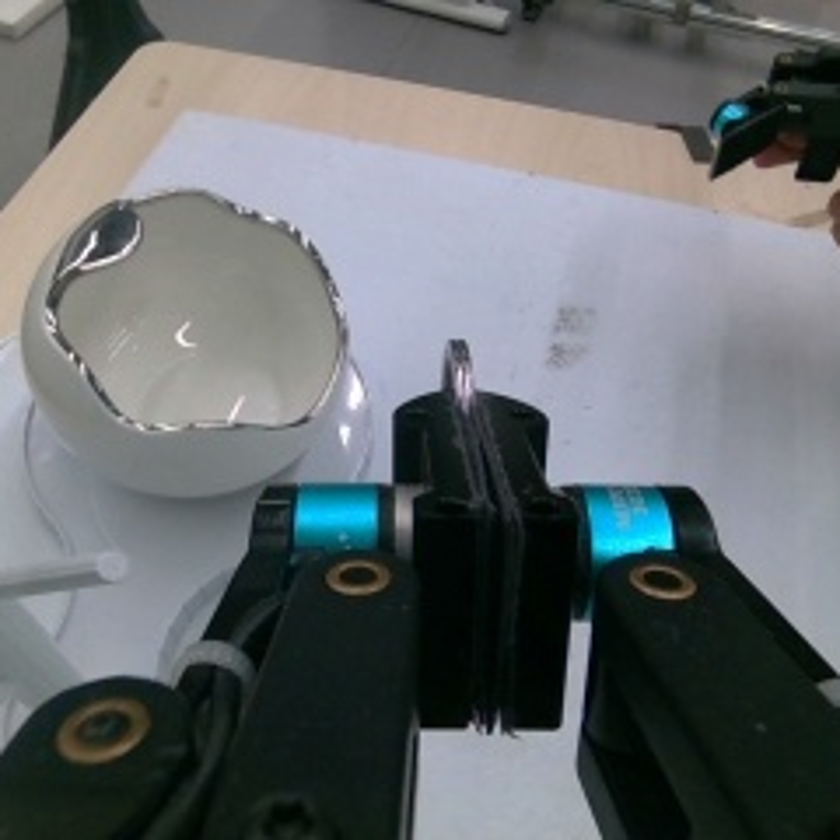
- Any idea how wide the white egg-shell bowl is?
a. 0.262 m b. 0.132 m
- b.
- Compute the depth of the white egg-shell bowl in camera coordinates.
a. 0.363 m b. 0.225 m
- a.
